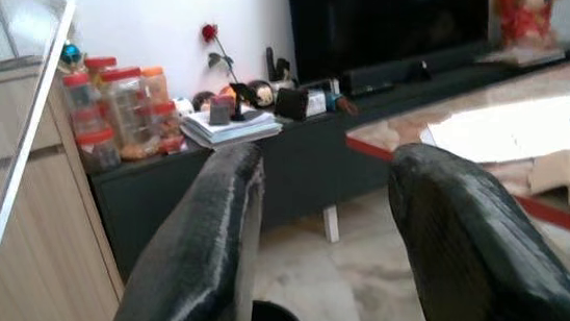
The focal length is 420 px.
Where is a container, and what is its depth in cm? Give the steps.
Pixel: (98, 150)
Edges: (93, 132), (104, 170)
Apparent size = sqrt((104 - 93)^2 + (170 - 132)^2) = 40 px
Actual size: about 10.4 cm
Depth = focal length * actual size / apparent size = 420 * 10.4 / 40 = 109.2 cm
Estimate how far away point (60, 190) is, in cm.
92.1
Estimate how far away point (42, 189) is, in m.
0.906
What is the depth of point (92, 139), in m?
1.105
